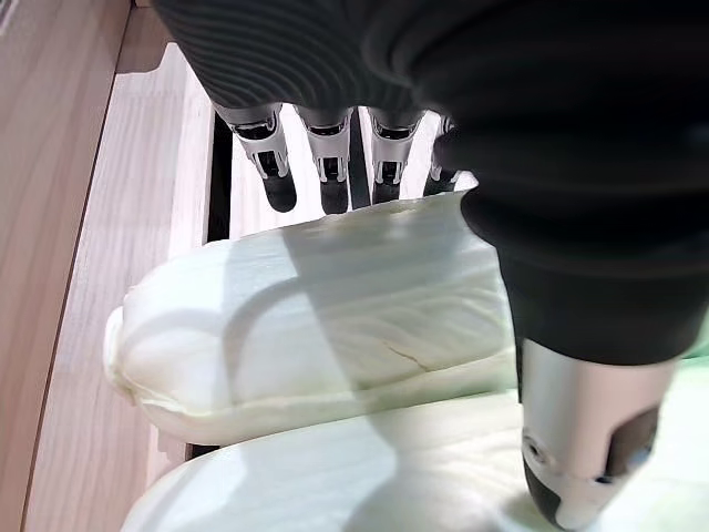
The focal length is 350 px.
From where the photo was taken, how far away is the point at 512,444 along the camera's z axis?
0.081 meters

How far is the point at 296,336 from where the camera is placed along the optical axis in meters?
0.099

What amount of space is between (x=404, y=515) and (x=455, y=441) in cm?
2.0

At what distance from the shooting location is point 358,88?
8.0 cm

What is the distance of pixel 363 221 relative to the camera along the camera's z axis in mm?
129

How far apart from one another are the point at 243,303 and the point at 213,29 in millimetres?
66

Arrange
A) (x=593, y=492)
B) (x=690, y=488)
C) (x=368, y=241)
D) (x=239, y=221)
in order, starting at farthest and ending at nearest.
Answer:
(x=239, y=221) > (x=368, y=241) > (x=690, y=488) > (x=593, y=492)

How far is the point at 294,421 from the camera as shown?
9.7 cm

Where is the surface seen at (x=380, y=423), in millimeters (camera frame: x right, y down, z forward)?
(5, 34, 85)

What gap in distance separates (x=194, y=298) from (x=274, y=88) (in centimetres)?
6.2

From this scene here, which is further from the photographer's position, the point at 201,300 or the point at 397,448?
the point at 201,300

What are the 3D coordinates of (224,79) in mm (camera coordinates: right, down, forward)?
(-32, -49, 82)

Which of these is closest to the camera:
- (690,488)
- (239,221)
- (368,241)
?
(690,488)

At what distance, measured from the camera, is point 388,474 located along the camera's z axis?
0.076 meters

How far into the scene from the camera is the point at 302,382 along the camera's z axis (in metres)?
0.096

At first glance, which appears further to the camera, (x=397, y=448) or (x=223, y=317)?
(x=223, y=317)

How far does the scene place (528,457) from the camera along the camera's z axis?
6.1 centimetres

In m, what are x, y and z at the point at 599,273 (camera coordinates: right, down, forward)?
(0.030, -0.002, 0.044)

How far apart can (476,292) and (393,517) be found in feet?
0.214

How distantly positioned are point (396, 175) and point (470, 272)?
5.7cm

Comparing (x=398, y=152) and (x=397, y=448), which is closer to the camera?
(x=397, y=448)

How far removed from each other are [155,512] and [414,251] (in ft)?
0.345

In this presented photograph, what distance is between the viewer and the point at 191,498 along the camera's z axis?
0.288ft
